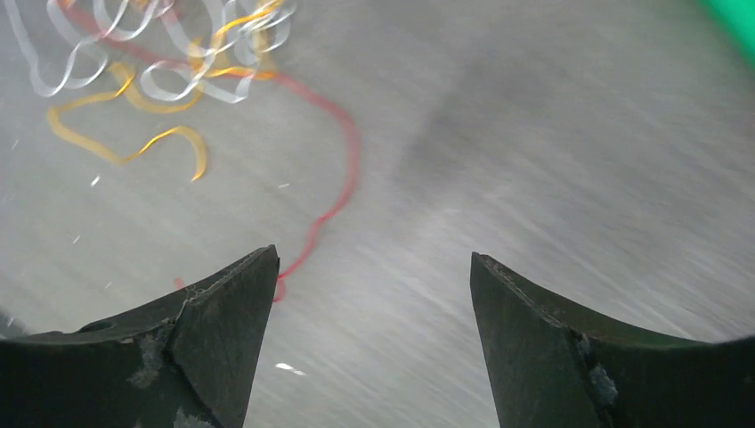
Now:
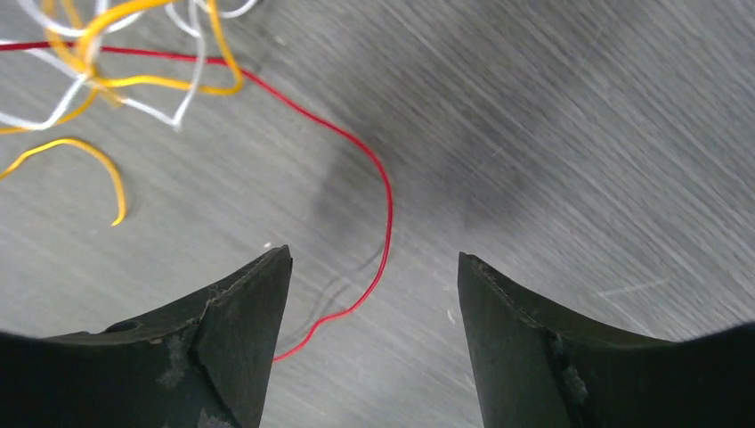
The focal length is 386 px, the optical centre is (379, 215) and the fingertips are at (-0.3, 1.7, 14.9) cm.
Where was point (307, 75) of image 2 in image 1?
[319, 71]
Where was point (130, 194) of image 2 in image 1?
[208, 159]
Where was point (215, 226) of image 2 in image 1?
[254, 175]
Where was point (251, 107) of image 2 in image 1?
[282, 93]
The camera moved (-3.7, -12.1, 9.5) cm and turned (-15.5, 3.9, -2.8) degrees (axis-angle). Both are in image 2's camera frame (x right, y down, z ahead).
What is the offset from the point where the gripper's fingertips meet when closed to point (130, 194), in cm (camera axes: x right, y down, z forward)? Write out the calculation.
In image 1: (208, 159)
Lens distortion: small
Corrected for the turn = (208, 159) rotated by (15.5, -3.9, 2.8) degrees = (165, 30)
Disparity in y = 30 - 194 = -164 px
Pixels from centre = 30 - 215 = -185 px
Depth = (focal length * move down - pixels from centre * move ahead) / disparity = (386 * (-12.1) - (-185) * 9.5) / (-164) = (-4670.6 - (-1757.5)) / (-164) = -2913.1 / (-164) = 17.8 cm
Right of the camera ~ -11.7 cm
Down from the camera ~ -1.0 cm
From the fingertips = (right, down, depth) - fingertips = (-11.7, -1.0, 17.8) - (-0.3, 1.7, 14.9) = (-11.4, -2.7, 2.9) cm
Would closing now pinch that exact spot? no
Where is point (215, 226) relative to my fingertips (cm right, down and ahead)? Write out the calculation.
In image 1: (254, 175)
Lens distortion: small
Corrected for the turn = (254, 175) rotated by (15.5, -3.9, 2.8) degrees = (219, 53)
Disparity in y = 53 - 226 = -173 px
Pixels from centre = 53 - 215 = -162 px
Depth = (focal length * move down - pixels from centre * move ahead) / disparity = (386 * (-12.1) - (-162) * 9.5) / (-173) = (-4670.6 - (-1539)) / (-173) = -3131.6 / (-173) = 18.1 cm
Right of the camera = (x - centre x) * depth / focal length = (215 - 379) * 18.1 / 386 = -7.7 cm
Down from the camera = (y - centre y) * depth / focal length = (226 - 215) * 18.1 / 386 = 0.5 cm
From the fingertips = (right, down, depth) - fingertips = (-7.7, 0.5, 18.1) - (-0.3, 1.7, 14.9) = (-7.4, -1.2, 3.2) cm
Would closing now pinch that exact spot? no
